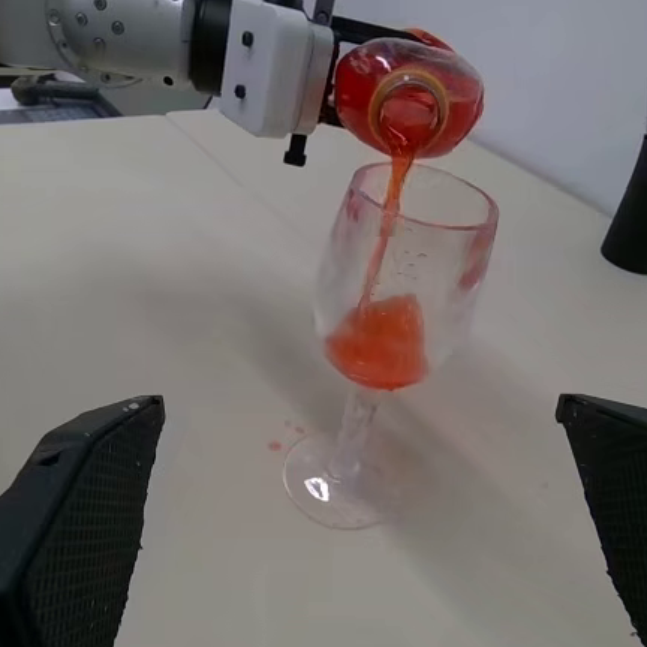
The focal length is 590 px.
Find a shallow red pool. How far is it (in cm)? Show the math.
Location: (376, 339)
Endpoints: (329, 358), (422, 337)
Size in pixels = sqrt((422 - 329)^2 + (358 - 337)^2) = 95 px
True size ≈ 4.1 cm
Distance from the camera = focal length * true size / size in pixels = 590 * 4.1 / 95 = 25.5 cm
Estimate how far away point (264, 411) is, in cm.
36.7
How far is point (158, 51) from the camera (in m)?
0.278
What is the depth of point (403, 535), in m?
0.313
